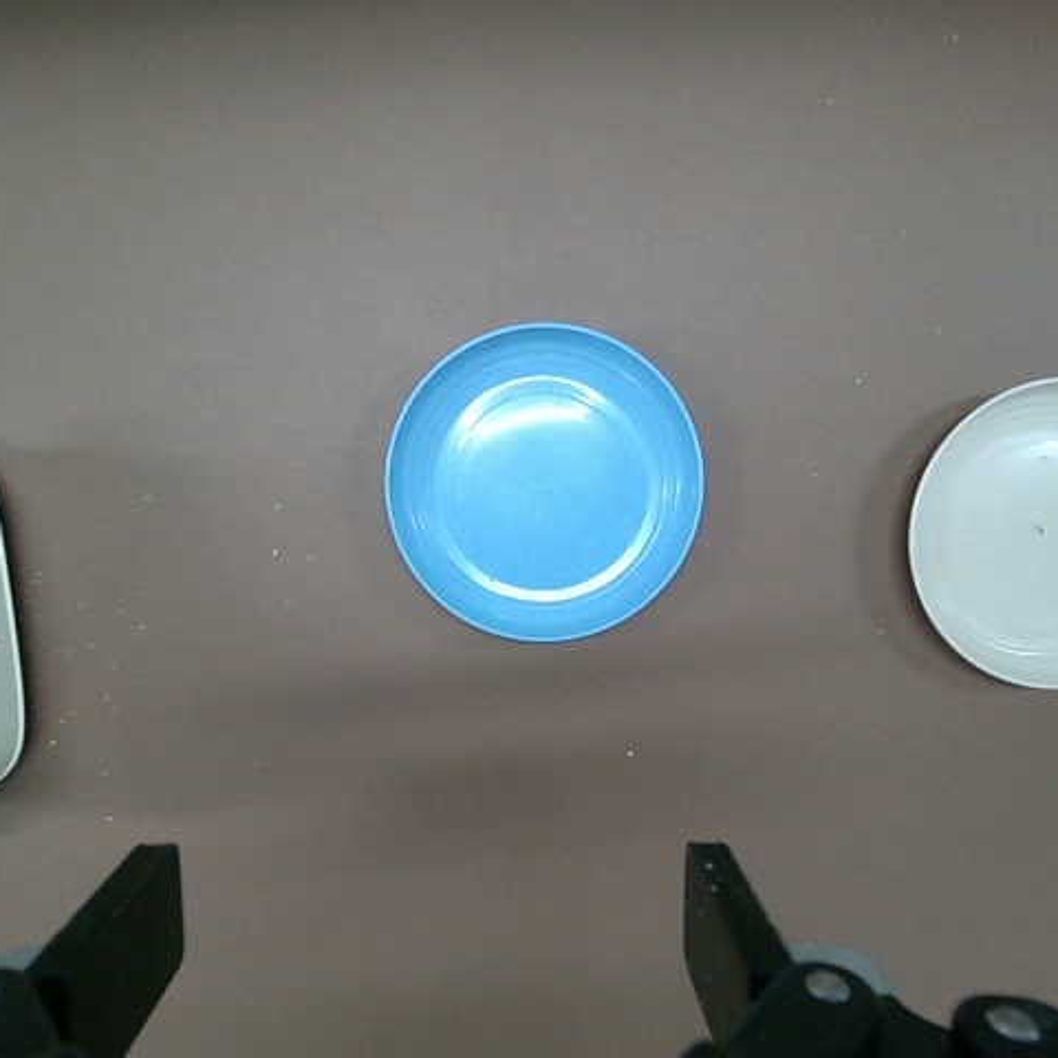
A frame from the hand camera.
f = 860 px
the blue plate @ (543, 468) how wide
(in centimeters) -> 19.7
